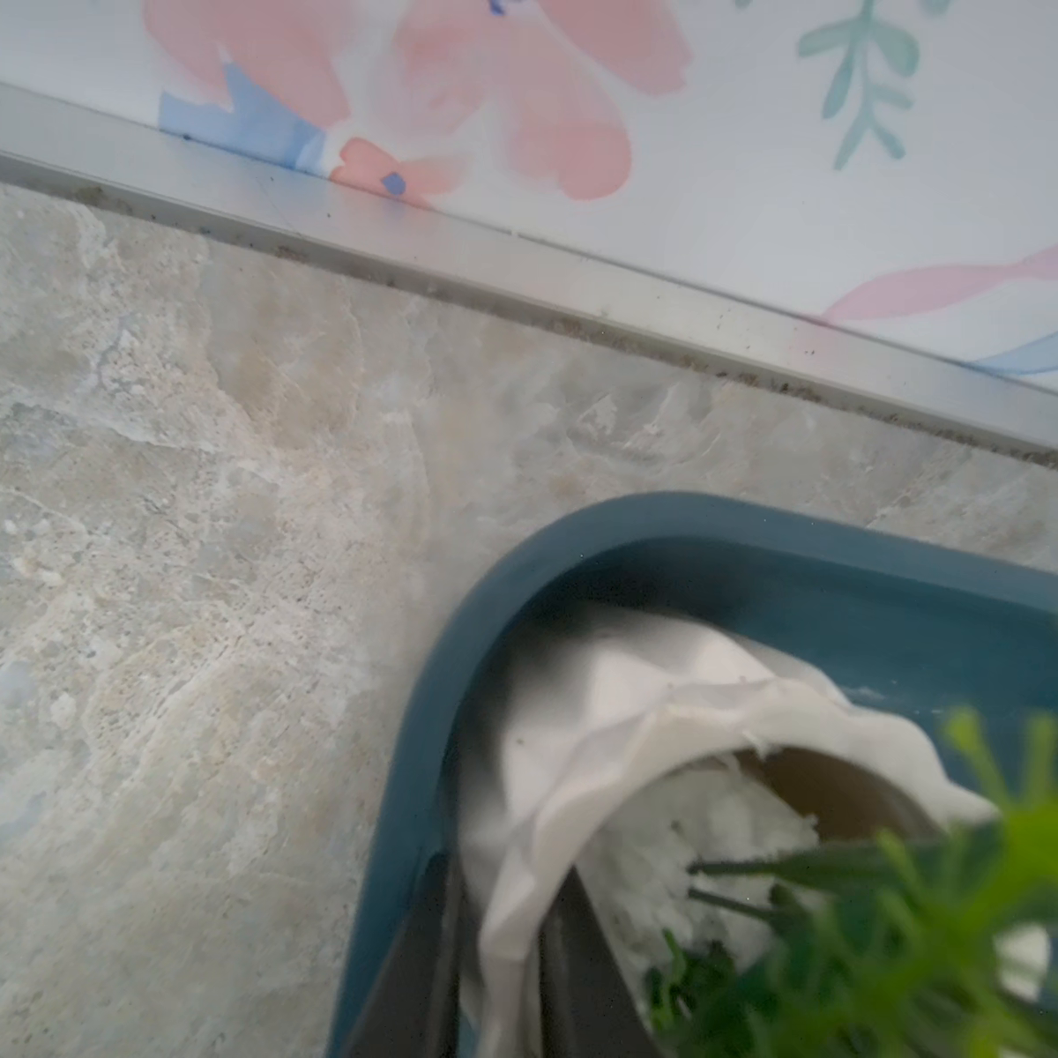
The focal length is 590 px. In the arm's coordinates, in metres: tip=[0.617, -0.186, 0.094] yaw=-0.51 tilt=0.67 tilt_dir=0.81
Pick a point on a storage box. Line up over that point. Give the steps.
Storage box: at (443, 660)
Where the gripper would land: (448, 780)
Error right in the image ≈ -0.010 m
Error up in the image ≈ 0.031 m
Image right, in the arm's axes = (cos(yaw), sin(yaw)) = (cos(-0.51), sin(-0.51)) = (0.873, -0.488)
Image up, in the arm's axes = (-sin(yaw), cos(yaw)) = (0.488, 0.873)
Move = error right * image right + error up * image up = -0.010 * (0.873, -0.488) + 0.031 * (0.488, 0.873) = (0.006, 0.032) m
Goal = tip + move = (0.617, -0.186) + (0.006, 0.032) = (0.623, -0.154) m
Length of the move = sqrt(0.006^2 + 0.032^2) = 0.033 m
Lined up to begin with (within 0.02 m)? 0.033 >= 0.02, so no
